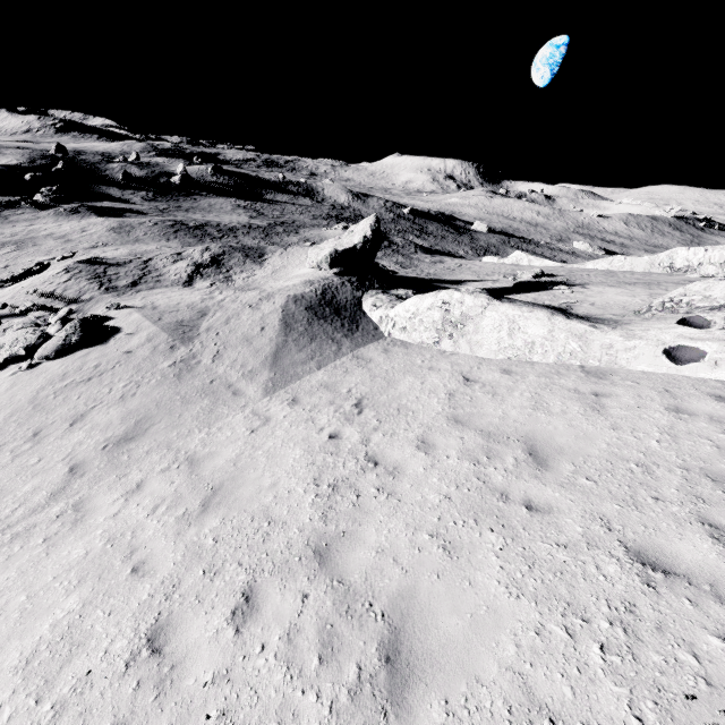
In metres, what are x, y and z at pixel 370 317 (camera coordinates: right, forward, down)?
(0.36, 15.48, -1.91)

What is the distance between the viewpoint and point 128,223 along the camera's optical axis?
42156 mm

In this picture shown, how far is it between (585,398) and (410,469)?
4.45 metres

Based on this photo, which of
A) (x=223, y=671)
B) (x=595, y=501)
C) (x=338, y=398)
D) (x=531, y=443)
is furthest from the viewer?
(x=338, y=398)

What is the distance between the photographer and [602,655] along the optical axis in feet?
11.6

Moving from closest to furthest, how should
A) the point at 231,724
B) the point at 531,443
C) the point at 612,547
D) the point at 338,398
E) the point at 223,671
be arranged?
the point at 231,724, the point at 223,671, the point at 612,547, the point at 531,443, the point at 338,398

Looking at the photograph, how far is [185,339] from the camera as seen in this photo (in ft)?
45.4

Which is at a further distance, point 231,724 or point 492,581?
point 492,581

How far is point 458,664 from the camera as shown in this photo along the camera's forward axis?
12.1 ft

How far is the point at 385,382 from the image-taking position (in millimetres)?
10453

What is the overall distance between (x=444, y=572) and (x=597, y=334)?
831cm

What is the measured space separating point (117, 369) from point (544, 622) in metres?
13.4

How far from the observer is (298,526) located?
5.84 m

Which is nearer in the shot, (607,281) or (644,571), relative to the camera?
(644,571)

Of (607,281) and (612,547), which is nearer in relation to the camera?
(612,547)

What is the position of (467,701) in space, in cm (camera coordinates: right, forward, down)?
(98, 339, 317)

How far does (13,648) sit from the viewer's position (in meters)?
4.65

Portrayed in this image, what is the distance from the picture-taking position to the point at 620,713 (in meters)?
3.13

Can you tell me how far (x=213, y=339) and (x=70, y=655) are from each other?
1015 centimetres

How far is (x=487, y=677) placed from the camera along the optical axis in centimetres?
353

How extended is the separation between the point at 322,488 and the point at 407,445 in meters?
1.94

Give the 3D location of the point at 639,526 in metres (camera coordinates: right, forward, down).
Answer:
(3.64, 4.77, 2.15)

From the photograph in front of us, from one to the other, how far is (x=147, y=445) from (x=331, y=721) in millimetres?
7585
